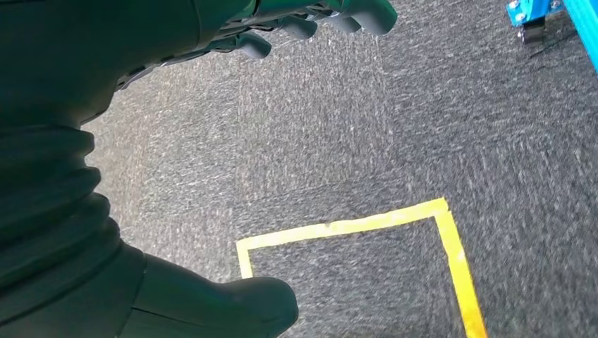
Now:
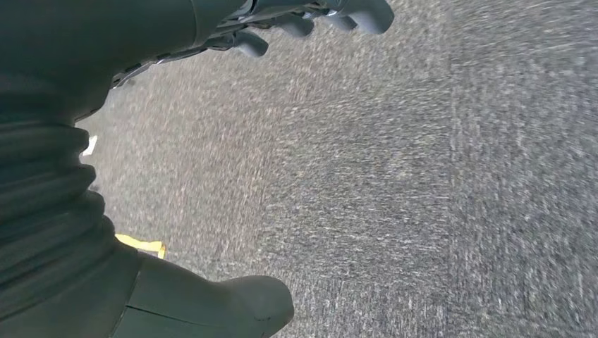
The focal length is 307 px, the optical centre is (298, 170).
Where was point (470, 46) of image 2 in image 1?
out of view
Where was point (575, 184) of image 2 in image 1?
out of view
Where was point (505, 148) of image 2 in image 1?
out of view
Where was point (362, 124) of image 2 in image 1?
out of view
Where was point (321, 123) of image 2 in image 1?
out of view
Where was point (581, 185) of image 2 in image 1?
out of view
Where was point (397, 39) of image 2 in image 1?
out of view
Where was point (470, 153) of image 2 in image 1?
out of view
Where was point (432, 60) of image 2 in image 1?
out of view
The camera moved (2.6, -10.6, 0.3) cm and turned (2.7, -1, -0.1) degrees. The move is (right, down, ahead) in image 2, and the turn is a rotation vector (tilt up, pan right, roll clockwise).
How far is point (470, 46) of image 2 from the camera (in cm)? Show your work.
Match in image 1: out of view, so can't triangulate
Estimated depth: about 20.0 cm
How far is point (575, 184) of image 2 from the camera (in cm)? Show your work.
Match in image 1: out of view, so can't triangulate
Estimated depth: about 15.1 cm
